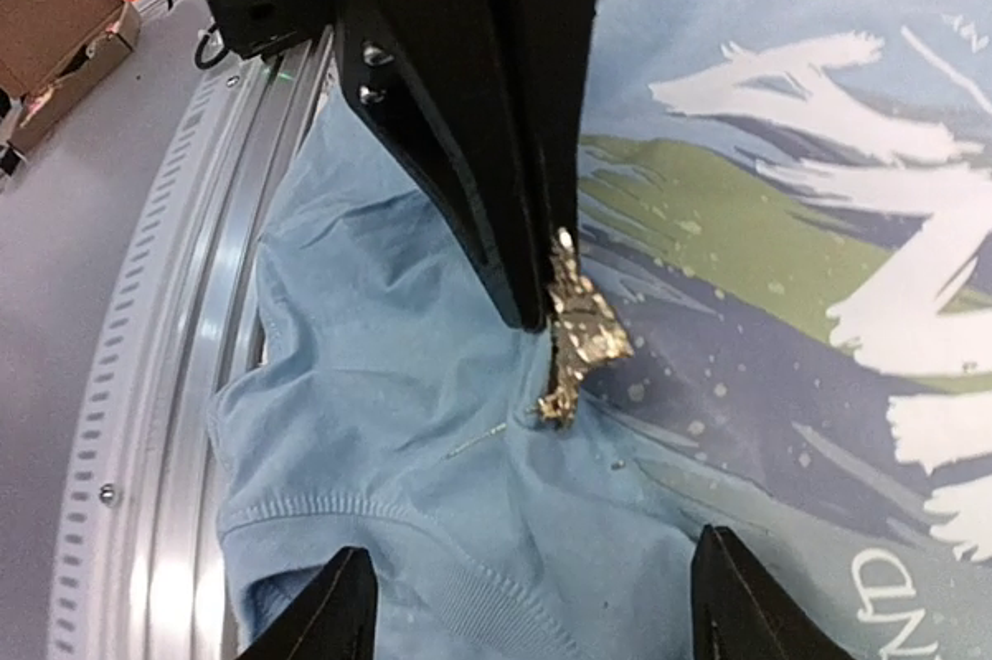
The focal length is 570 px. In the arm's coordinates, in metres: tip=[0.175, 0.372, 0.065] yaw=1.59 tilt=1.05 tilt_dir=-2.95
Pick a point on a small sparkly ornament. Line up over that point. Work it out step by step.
Small sparkly ornament: at (588, 334)
Spot straight below the gripper: (566, 583)
Offset right in the picture ≈ 0.017 m
Offset up in the picture ≈ 0.041 m
Picture right, in the arm's axes = (cos(yaw), sin(yaw)) = (cos(1.59), sin(1.59)) = (-0.019, 1.000)
Picture up, in the arm's axes = (-sin(yaw), cos(yaw)) = (-1.000, -0.019)
Move = offset right × picture right + offset up × picture up = 0.017 × (-0.019, 1.000) + 0.041 × (-1.000, -0.019) = (-0.041, 0.016) m
Target = tip + move = (0.175, 0.372) + (-0.041, 0.016) = (0.134, 0.388) m
Length of the move = √((-0.041)² + 0.016²) = 0.044 m
Lined up already (within 0.02 m)? 0.044 ≥ 0.02, so no
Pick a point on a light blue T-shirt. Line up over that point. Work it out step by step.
Light blue T-shirt: at (819, 152)
Spot straight below the gripper: (566, 583)
Offset right in the picture ≈ 0.097 m
Offset up in the picture ≈ 0.129 m
Picture right, in the arm's axes = (cos(yaw), sin(yaw)) = (cos(1.59), sin(1.59)) = (-0.019, 1.000)
Picture up, in the arm's axes = (-sin(yaw), cos(yaw)) = (-1.000, -0.019)
Move = offset right × picture right + offset up × picture up = 0.097 × (-0.019, 1.000) + 0.129 × (-1.000, -0.019) = (-0.131, 0.095) m
Target = tip + move = (0.175, 0.372) + (-0.131, 0.095) = (0.044, 0.467) m
Length of the move = √((-0.131)² + 0.095²) = 0.162 m
Lined up already (within 0.02 m)? 0.162 ≥ 0.02, so no
